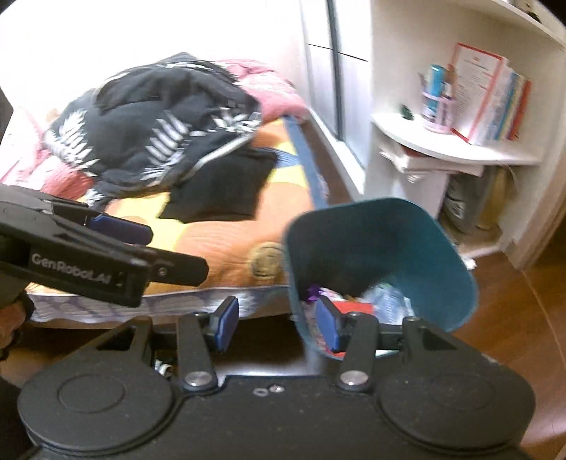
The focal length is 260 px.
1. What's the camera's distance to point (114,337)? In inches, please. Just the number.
3
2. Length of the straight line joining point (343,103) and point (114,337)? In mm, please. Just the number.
1233
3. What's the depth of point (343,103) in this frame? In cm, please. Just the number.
105
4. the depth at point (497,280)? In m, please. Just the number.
0.68
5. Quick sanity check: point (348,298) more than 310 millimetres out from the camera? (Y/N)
Y.
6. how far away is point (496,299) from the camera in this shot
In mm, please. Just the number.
632
